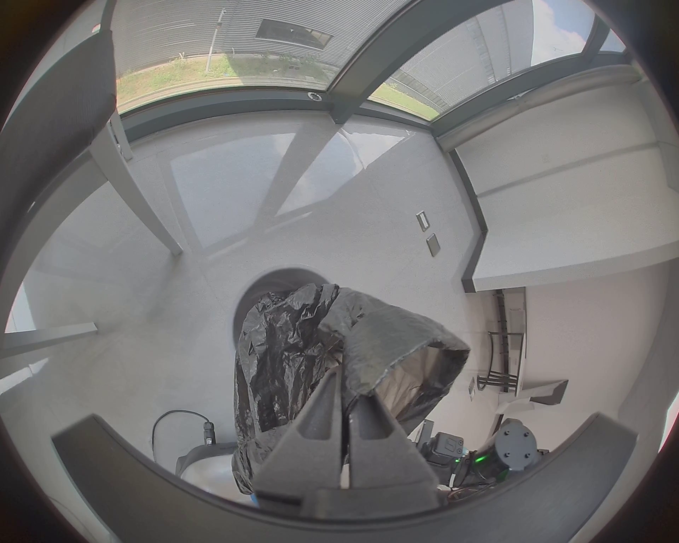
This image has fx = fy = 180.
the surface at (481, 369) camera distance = 157.0 centimetres
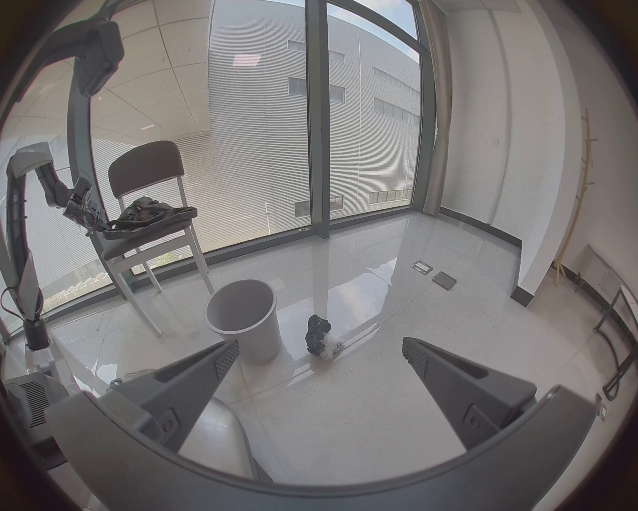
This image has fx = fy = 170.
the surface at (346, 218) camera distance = 154.9 centimetres
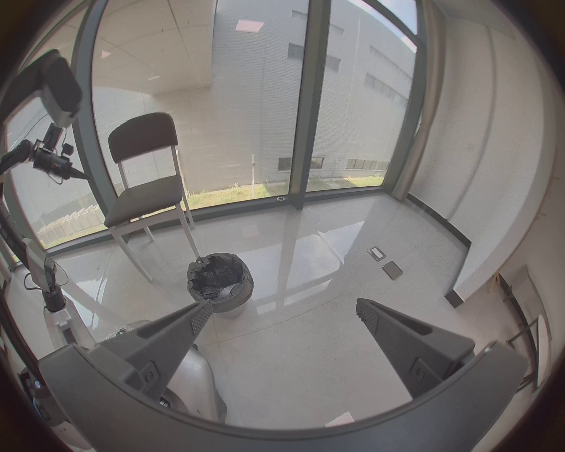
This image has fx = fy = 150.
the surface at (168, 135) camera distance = 63.0 centimetres
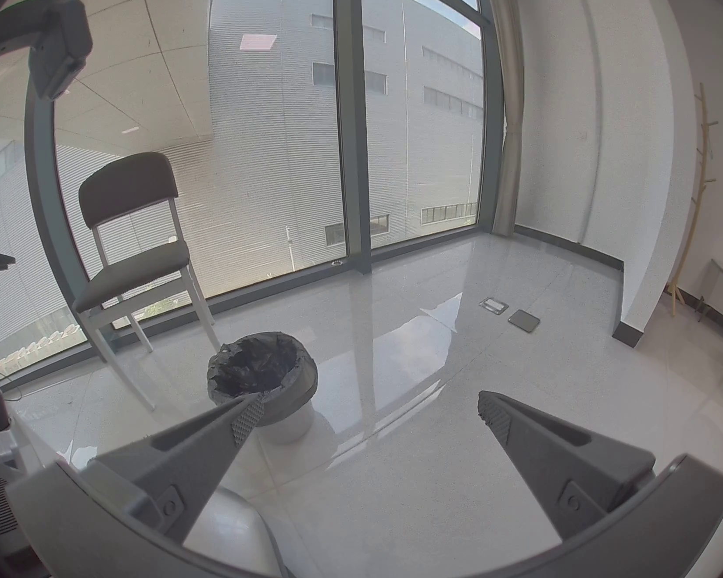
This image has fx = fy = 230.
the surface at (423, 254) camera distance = 159.1 centimetres
